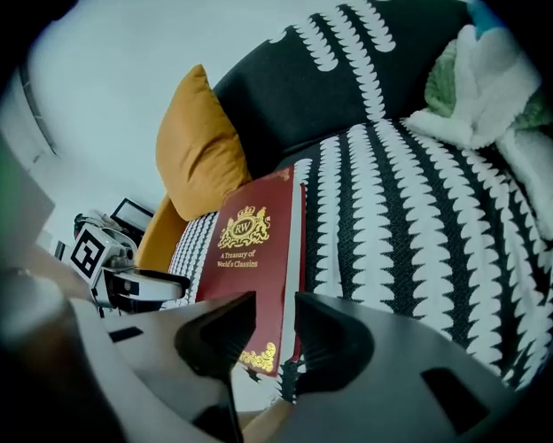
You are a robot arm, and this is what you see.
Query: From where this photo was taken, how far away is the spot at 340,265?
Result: Around 15.5 cm.
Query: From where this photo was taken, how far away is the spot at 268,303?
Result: Around 13.5 cm.
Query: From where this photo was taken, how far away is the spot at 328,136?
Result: Around 29.6 cm.
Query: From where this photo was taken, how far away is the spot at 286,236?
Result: Around 15.9 cm.
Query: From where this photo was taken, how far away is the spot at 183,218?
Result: Around 50.9 cm.
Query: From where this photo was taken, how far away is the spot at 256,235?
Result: Around 18.2 cm.
